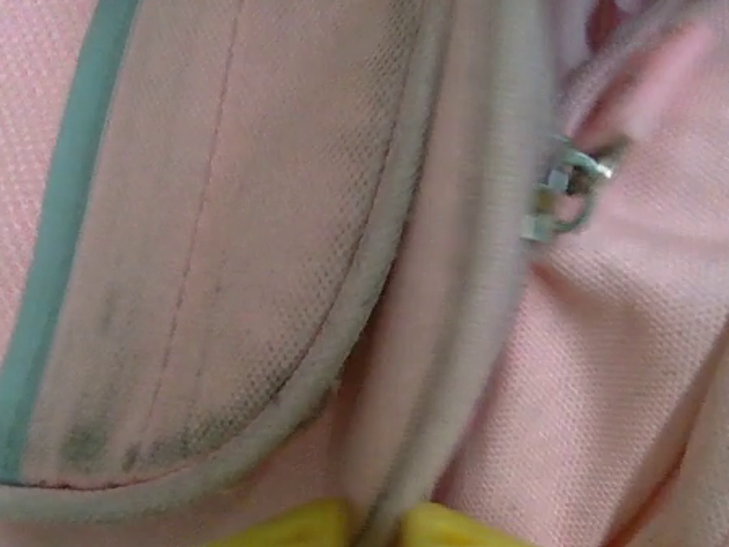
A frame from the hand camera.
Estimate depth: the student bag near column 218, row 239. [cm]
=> approx. 9.8 cm
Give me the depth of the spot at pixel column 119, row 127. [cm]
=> approx. 10.3 cm
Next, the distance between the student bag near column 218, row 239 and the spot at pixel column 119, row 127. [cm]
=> approx. 2.5 cm
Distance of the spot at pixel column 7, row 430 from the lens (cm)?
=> approx. 9.5 cm
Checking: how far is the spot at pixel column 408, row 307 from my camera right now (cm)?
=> approx. 8.7 cm
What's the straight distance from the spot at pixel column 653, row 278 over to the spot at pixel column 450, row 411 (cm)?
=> approx. 3.2 cm
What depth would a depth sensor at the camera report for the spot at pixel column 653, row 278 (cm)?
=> approx. 8.4 cm
